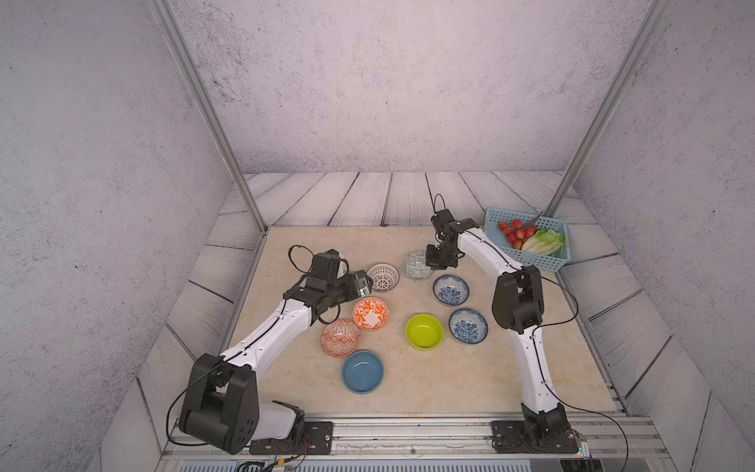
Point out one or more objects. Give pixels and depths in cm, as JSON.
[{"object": "front aluminium rail", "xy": [361, 436], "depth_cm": 75.7}]
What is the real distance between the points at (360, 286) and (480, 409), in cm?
46.0
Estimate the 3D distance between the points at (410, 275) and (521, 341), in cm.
46.9
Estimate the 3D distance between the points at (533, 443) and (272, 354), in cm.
61.7
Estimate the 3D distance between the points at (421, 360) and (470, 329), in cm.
18.4
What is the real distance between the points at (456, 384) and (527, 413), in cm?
20.2
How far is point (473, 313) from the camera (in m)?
0.924
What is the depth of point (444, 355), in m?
0.891
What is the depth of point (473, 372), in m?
0.856
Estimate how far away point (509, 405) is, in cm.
80.4
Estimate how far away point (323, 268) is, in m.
0.662
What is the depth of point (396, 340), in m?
0.925
